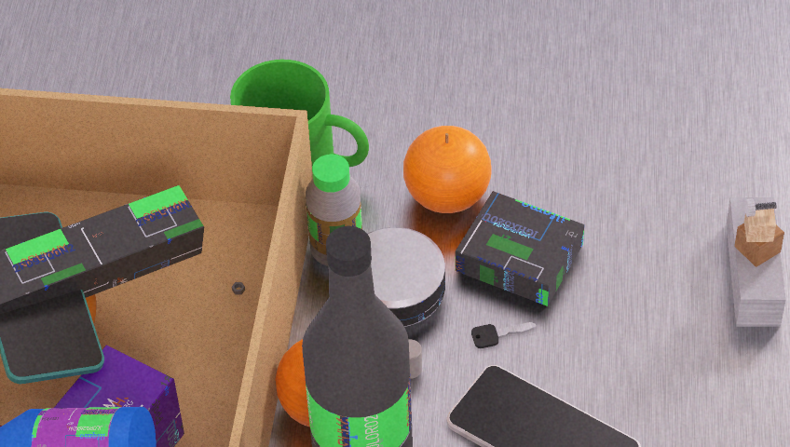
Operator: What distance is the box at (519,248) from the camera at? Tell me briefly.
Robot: 5.7 feet from the camera.
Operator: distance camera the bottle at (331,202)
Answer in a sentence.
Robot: The camera is 5.6 feet from the bottle at (331,202).
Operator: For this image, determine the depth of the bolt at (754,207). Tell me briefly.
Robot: Around 5.5 feet.
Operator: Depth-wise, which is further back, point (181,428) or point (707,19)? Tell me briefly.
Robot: Point (707,19), I'd say.
